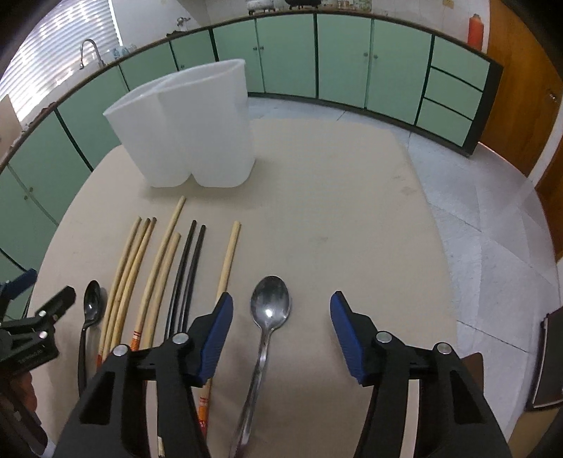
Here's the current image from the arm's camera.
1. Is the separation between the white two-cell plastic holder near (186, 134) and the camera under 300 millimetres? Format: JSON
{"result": true}
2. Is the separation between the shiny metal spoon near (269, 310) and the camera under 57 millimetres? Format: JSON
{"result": false}
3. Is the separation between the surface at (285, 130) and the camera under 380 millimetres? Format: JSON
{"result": true}
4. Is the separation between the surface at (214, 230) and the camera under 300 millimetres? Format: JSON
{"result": true}
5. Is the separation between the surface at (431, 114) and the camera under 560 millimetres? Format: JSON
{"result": false}
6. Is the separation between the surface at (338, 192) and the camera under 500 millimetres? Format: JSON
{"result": true}
